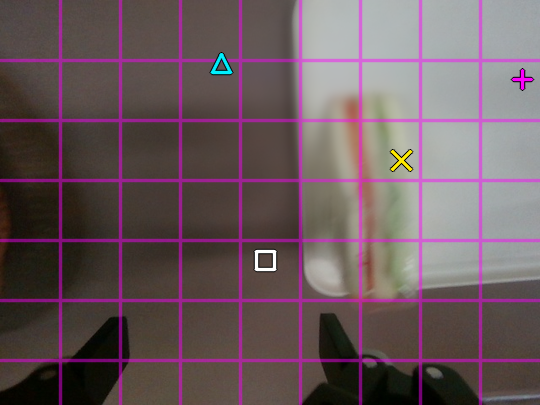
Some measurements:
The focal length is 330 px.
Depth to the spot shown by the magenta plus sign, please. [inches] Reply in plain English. That's 10.3 inches.
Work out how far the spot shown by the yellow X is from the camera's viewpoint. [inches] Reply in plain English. About 9.1 inches from the camera.
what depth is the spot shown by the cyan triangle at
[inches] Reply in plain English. Roughly 9.8 inches from the viewpoint.
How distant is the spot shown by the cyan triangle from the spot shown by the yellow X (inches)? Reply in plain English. Estimated: 6.0 inches.
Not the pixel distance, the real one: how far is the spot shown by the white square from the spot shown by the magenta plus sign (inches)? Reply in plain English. It's about 10.4 inches.
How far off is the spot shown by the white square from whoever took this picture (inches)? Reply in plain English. 12.3 inches from the camera.
